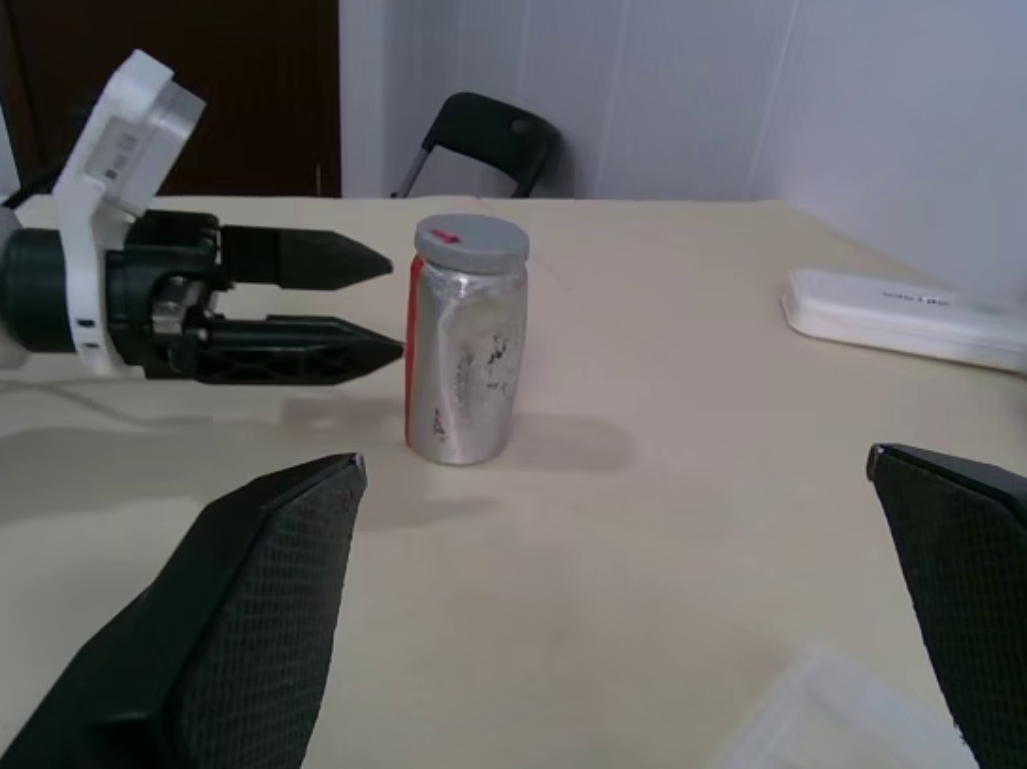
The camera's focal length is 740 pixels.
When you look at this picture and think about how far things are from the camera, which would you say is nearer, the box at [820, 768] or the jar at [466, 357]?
The box
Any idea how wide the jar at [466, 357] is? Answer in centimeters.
4.9 centimetres
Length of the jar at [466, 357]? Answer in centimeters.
11.2 centimetres
